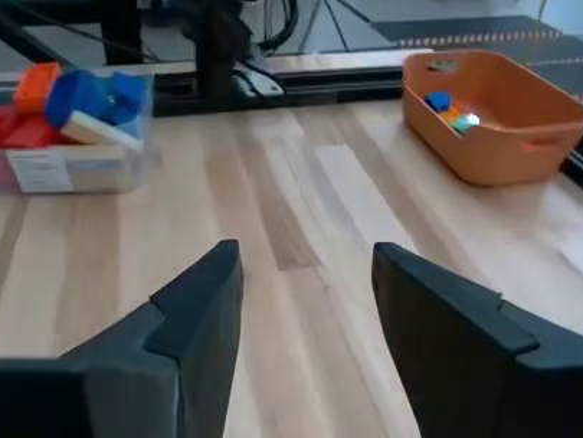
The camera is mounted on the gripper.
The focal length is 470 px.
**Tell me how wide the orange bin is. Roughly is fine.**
about 21 cm

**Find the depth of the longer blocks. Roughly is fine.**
about 46 cm

